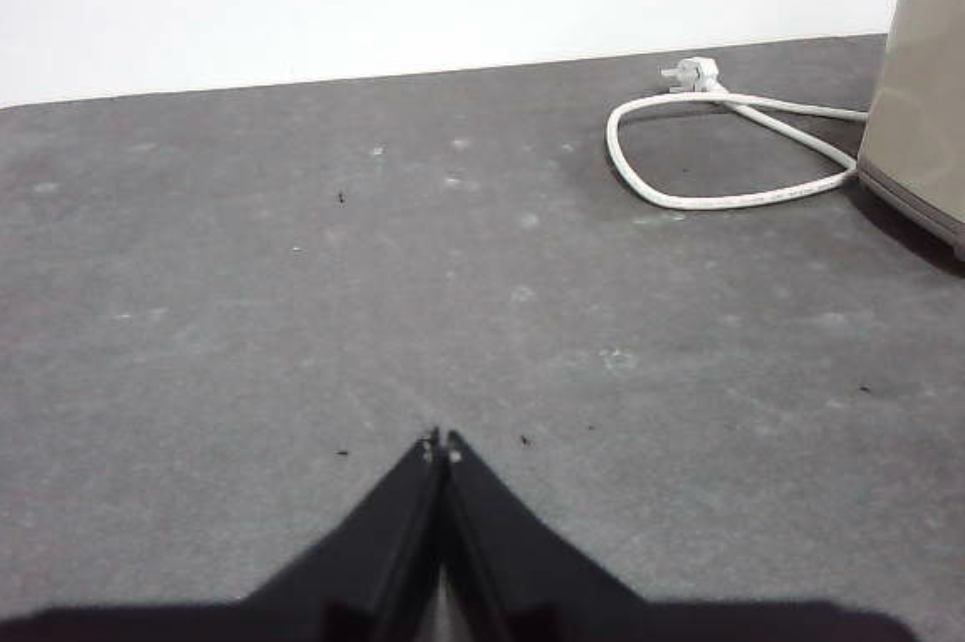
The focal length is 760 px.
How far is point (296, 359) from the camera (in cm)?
36.1
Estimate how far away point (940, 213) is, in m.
0.391
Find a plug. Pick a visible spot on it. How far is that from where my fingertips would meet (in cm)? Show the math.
Where the fingertips would meet: pixel (439, 456), depth ≈ 13.3 cm
Plug: pixel (693, 74), depth ≈ 63.3 cm
Ahead = object depth − fingertip depth = 63.3 − 13.3 = 50.0 cm
Right of the fingertips ≈ 21.0 cm
Down from the fingertips ≈ -21.6 cm
Straight-line distance = √(ahead² + right² + down²) = √(50.0² + 21.0² + (-21.6)²) = 58.4 cm
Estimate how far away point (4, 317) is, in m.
0.404
